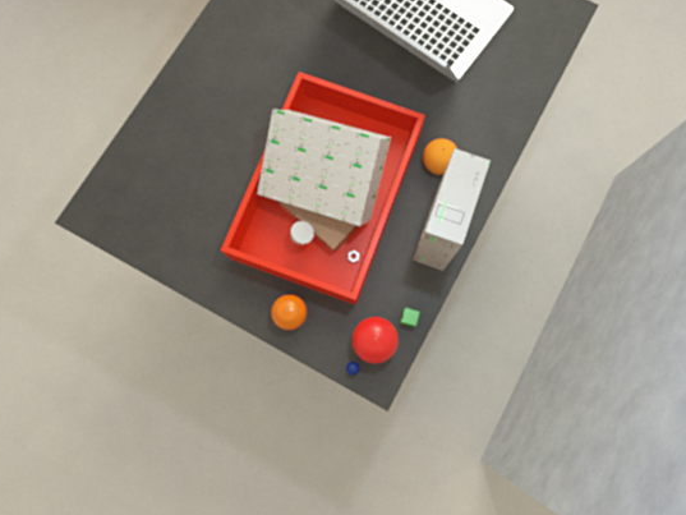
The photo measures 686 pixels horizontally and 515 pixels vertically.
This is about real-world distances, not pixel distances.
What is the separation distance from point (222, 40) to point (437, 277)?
0.68 meters

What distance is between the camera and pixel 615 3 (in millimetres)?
1922

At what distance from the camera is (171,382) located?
67.14 inches

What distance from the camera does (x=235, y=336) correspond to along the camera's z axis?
5.666 feet

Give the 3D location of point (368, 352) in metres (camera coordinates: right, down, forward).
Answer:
(0.045, 0.166, 0.995)

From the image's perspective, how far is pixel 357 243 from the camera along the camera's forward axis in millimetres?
1104

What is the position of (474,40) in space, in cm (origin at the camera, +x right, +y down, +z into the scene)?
(27.8, -45.8, 117.7)

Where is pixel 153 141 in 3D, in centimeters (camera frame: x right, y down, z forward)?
(-38.3, -23.6, 116.5)

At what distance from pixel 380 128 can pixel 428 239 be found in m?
0.34

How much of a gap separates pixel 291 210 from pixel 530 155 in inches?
41.30

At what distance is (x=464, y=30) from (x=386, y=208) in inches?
17.78

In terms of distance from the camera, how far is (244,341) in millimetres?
1723

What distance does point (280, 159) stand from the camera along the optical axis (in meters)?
1.04

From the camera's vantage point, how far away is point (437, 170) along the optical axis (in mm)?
1089

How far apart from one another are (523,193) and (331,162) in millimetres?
989

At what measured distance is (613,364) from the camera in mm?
1067

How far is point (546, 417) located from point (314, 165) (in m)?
0.79

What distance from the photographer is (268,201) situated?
112.8 centimetres
